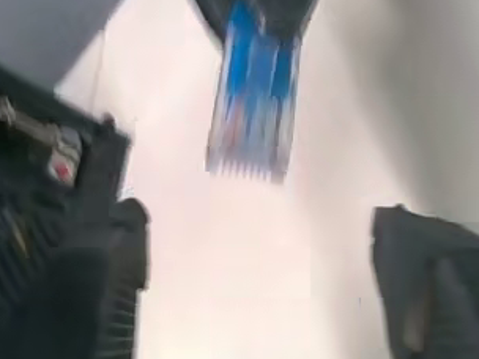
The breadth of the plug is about 11 millimeters.
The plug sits 84 millimeters from the camera.
